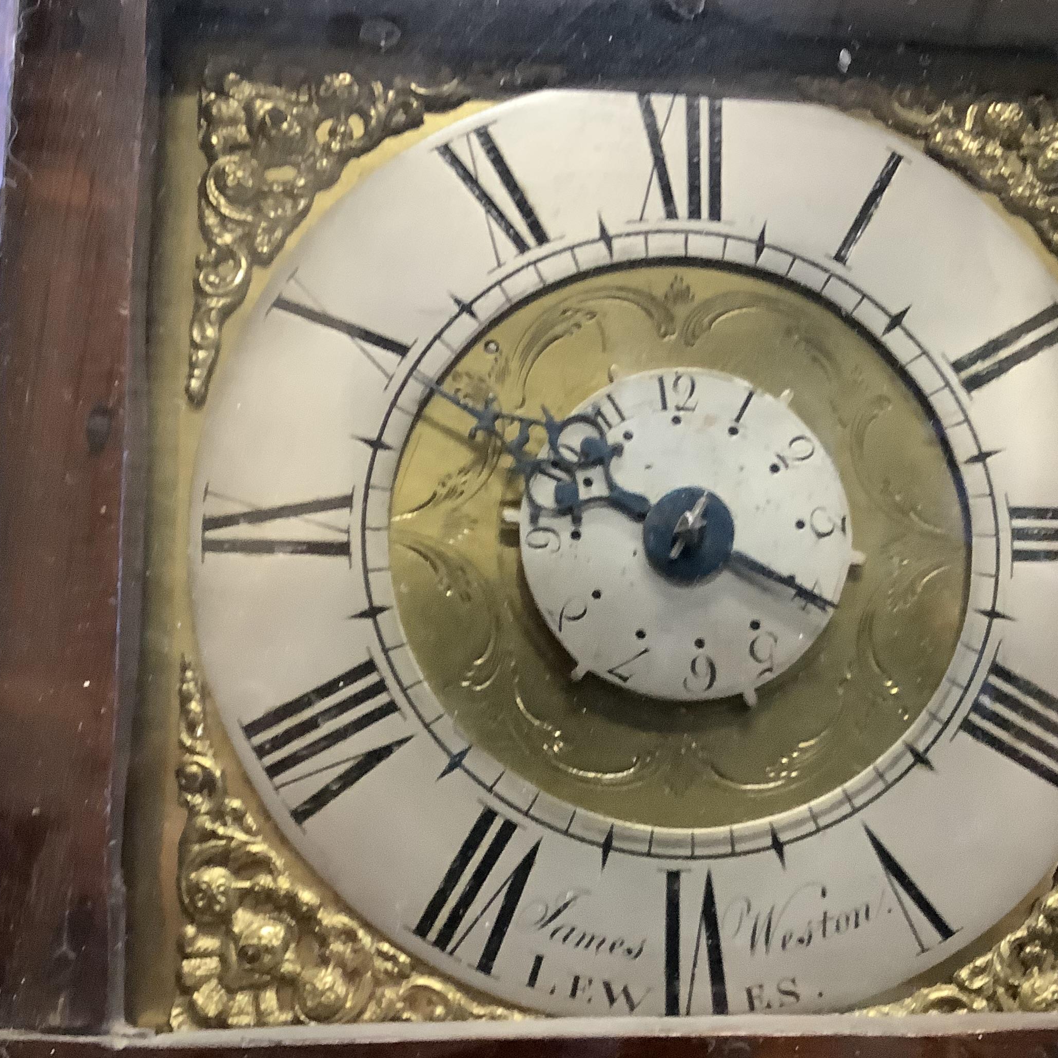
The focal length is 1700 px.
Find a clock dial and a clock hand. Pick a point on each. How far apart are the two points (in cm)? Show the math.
Clock dial: at (674, 555), depth ≈ 39.4 cm
Clock hand: at (554, 453), depth ≈ 40.2 cm
Difference across the image ≈ 3.8 cm
Depth difference = 40.2 − 39.4 = 0.8 cm
Distance = √(difference across the image² + depth difference²) = √(3.8² + 0.8²) = 3.9 cm
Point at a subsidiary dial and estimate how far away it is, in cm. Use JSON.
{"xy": [688, 539], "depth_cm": 39.3}
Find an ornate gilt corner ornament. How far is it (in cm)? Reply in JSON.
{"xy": [274, 922], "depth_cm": 38.9}
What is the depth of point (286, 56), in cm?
41.7
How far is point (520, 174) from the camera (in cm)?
41.3
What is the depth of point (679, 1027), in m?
0.381
